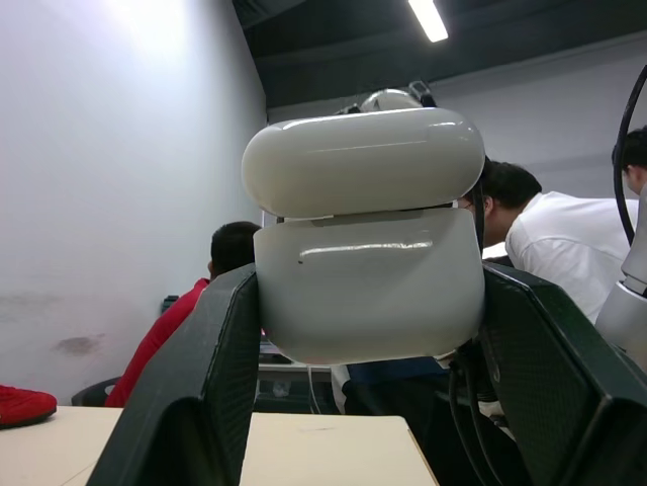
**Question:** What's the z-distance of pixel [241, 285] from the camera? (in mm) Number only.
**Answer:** 89

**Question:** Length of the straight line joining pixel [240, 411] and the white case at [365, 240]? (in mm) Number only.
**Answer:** 44

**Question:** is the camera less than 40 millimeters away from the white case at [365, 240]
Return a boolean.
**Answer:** false

